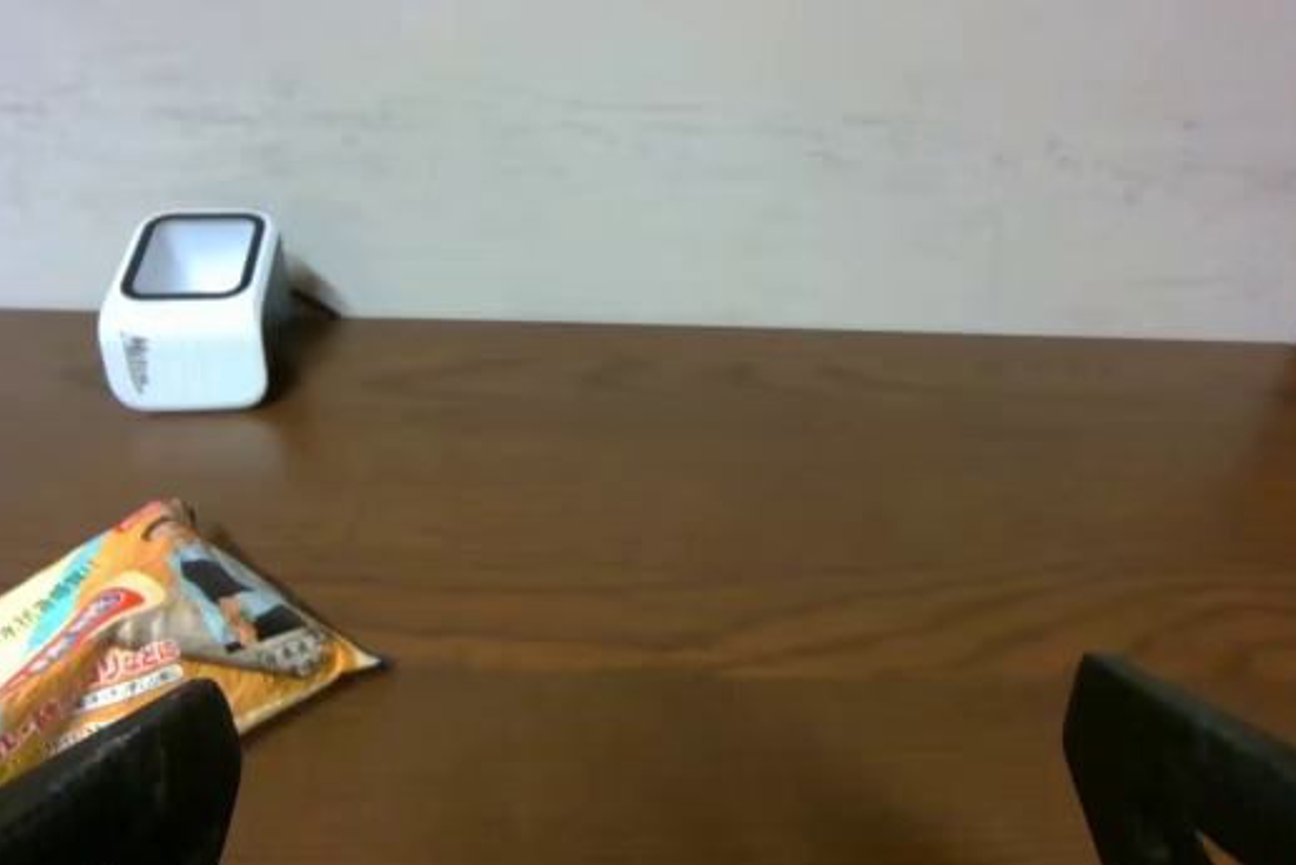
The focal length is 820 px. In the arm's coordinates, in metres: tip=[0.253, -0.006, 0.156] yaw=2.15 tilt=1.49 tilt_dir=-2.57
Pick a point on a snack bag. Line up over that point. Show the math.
Snack bag: at (149, 613)
Spot straight below the gripper: below the image
Gap right in the image ≈ -0.165 m
Gap up in the image ≈ 0.150 m
Image right, in the arm's axes = (cos(yaw), sin(yaw)) = (cos(2.15), sin(2.15)) = (-0.547, 0.837)
Image up, in the arm's axes = (-sin(yaw), cos(yaw)) = (-0.837, -0.547)
Move = gap right · image right + gap up · image up = -0.165 · (-0.547, 0.837) + 0.150 · (-0.837, -0.547) = (-0.035, -0.220) m
Target = tip + move = (0.253, -0.006) + (-0.035, -0.220) = (0.218, -0.226) m
Length of the move = √((-0.035)² + (-0.220)²) = 0.223 m
Lined up to begin with (within 0.02 m)? 0.223 ≥ 0.02, so no
